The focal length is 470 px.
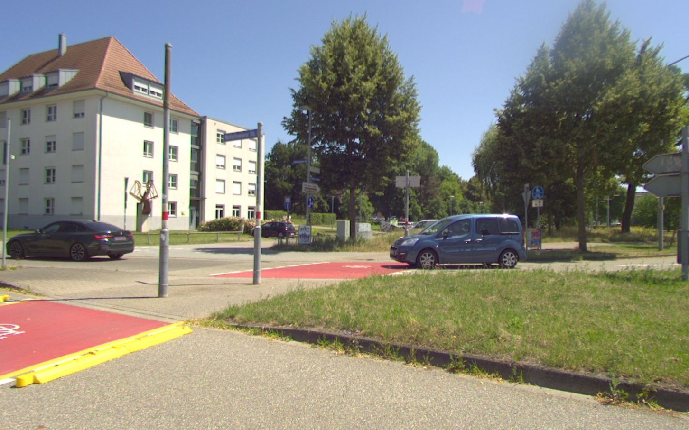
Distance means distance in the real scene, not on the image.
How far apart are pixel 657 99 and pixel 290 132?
16489mm

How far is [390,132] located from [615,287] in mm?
15588

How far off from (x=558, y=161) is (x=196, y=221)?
39.0 meters

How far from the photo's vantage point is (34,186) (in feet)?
142

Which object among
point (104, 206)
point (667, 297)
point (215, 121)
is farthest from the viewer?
point (215, 121)

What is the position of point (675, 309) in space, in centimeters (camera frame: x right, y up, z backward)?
(509, -141, -727)

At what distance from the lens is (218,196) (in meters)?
52.4

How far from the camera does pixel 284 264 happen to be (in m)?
18.0

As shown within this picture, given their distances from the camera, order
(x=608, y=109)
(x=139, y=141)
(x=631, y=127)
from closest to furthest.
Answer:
(x=608, y=109) → (x=631, y=127) → (x=139, y=141)

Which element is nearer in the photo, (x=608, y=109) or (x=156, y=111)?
(x=608, y=109)

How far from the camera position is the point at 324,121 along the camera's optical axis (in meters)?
24.0

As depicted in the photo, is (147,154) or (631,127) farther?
(147,154)

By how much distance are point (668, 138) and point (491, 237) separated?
489 inches

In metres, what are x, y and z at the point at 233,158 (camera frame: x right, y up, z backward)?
(-12.77, 6.37, -54.66)

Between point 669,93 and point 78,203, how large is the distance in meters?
42.2

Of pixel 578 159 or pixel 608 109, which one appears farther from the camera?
pixel 578 159

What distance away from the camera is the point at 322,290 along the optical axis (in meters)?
10.2

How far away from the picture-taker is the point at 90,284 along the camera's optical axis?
1031 centimetres

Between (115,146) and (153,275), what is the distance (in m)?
32.1

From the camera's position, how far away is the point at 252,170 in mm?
57967

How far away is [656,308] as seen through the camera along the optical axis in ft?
23.8

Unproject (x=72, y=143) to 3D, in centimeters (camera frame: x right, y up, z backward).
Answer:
(-2360, 604, -4111)

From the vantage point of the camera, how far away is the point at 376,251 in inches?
931
